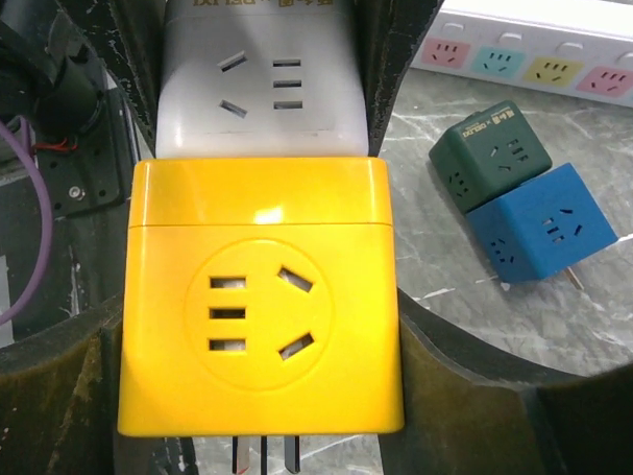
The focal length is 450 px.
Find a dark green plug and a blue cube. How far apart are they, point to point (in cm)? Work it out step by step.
Dark green plug: at (488, 156), depth ≈ 30.8 cm
Blue cube: at (540, 227), depth ≈ 28.7 cm
Offset across the image ≈ 5.4 cm
Depth offset = 30.8 − 28.7 = 2.1 cm
Distance = √(offset across the image² + depth offset²) = √(5.4² + 2.1²) = 5.8 cm
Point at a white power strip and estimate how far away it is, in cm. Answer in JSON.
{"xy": [630, 56], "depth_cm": 31.5}
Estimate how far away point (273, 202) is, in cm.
10.0
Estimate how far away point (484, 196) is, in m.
0.309
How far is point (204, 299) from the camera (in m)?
0.095
